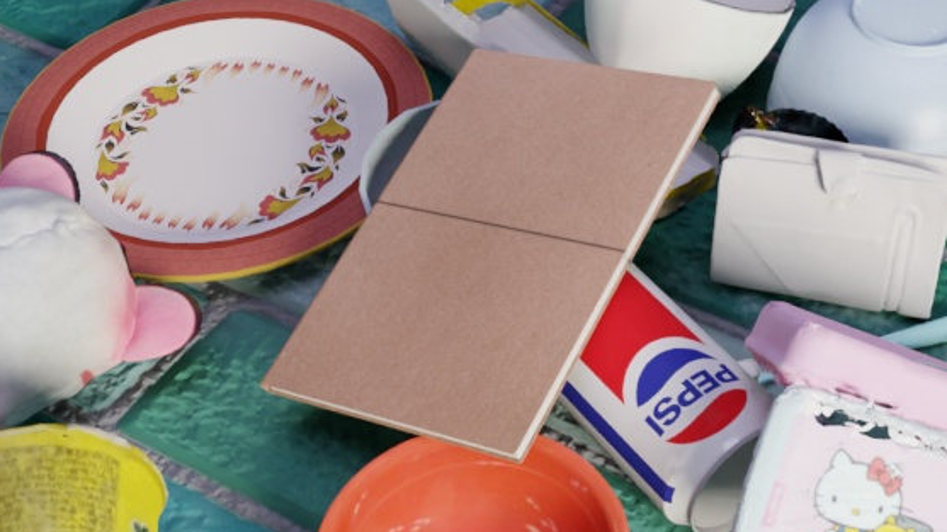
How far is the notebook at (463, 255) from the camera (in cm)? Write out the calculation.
Endpoints: (588, 64), (391, 426)
Actual size ~ 19.0 cm
Size in pixels = sqrt((588 - 391)**2 + (426 - 64)**2) = 412 px
Focal length ~ 1560 px
Depth = focal length * actual size / size in pixels = 1560 * 19.0 / 412 = 71.9 cm
